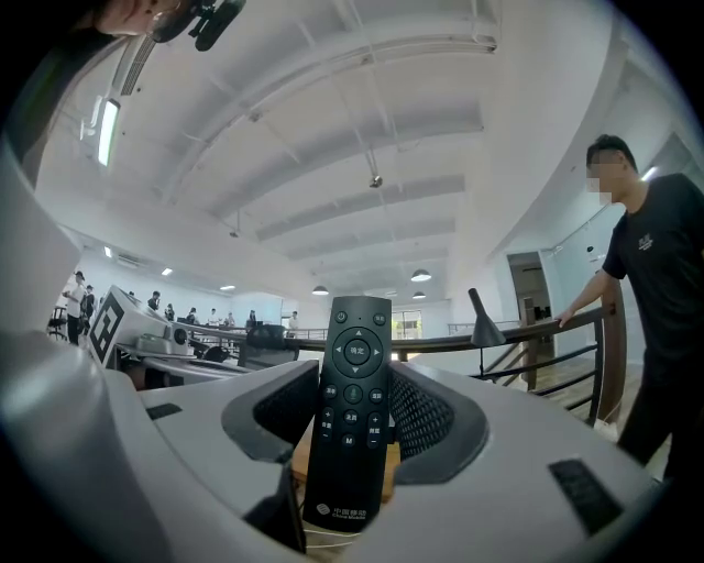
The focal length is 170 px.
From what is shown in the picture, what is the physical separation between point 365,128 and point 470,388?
2938 millimetres

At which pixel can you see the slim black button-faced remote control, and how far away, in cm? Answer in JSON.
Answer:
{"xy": [354, 375], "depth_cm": 9.1}

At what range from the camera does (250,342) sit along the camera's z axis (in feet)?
3.624

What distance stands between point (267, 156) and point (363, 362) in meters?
3.392

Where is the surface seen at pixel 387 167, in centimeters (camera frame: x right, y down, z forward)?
(63.0, -209.2, 266.8)

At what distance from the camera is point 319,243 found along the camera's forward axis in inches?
189.29

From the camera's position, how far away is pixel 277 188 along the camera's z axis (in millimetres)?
2870

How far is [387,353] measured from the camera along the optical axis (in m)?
0.096

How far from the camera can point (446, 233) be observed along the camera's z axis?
412.9cm

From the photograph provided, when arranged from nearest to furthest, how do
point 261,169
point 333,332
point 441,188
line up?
point 333,332 → point 261,169 → point 441,188

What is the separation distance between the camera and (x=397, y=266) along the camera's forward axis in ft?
18.918

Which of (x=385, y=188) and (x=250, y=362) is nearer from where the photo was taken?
(x=250, y=362)

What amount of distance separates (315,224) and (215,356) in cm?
361.3

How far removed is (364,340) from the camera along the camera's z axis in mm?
97

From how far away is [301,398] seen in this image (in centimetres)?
7.4

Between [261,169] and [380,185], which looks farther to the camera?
[261,169]

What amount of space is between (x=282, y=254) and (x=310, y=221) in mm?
1994

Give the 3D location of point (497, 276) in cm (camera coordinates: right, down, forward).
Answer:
(287.3, -11.4, 271.6)
